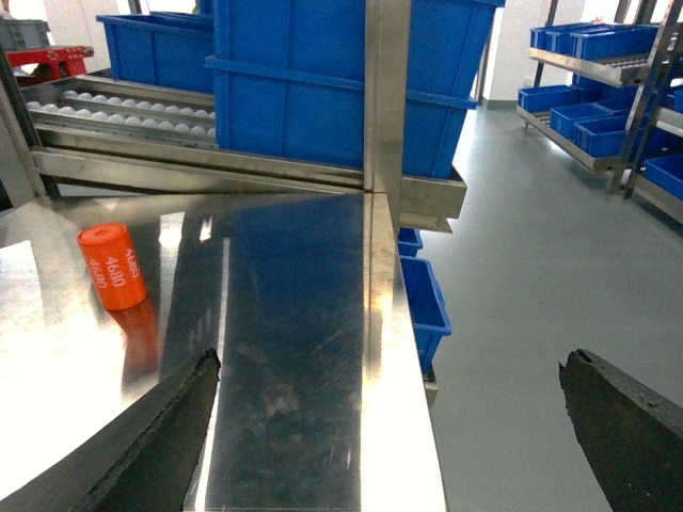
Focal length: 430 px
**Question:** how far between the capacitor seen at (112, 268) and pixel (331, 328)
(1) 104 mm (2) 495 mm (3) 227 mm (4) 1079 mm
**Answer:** (3) 227 mm

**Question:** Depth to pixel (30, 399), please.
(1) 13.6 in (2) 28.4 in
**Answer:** (1) 13.6 in

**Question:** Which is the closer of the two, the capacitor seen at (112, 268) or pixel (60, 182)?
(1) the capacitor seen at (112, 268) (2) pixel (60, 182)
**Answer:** (1) the capacitor seen at (112, 268)

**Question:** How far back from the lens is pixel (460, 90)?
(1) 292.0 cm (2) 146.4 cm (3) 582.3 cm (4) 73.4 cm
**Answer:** (4) 73.4 cm

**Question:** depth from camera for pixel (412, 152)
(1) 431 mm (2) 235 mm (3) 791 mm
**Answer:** (3) 791 mm

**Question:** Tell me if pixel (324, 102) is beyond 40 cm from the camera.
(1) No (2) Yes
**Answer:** (2) Yes

